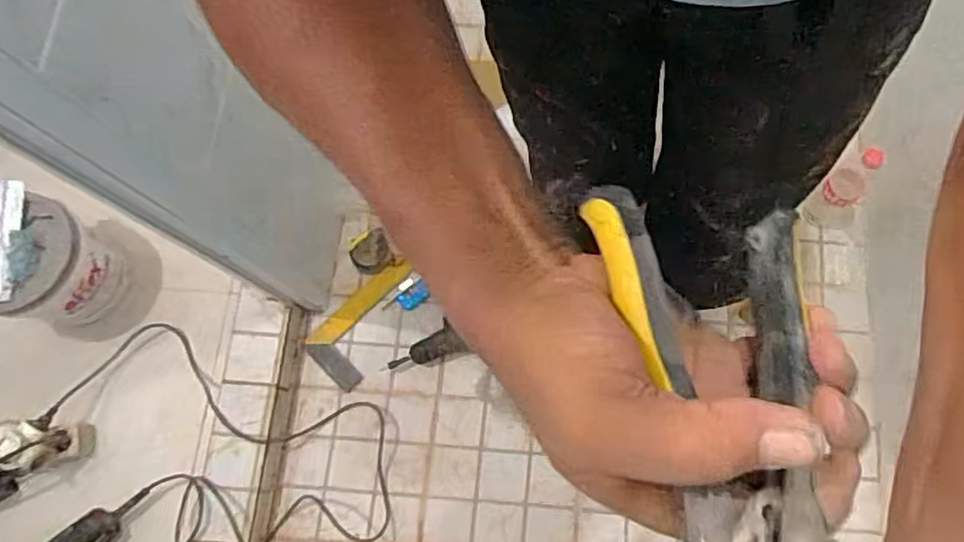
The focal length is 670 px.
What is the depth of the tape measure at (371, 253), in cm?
122.2
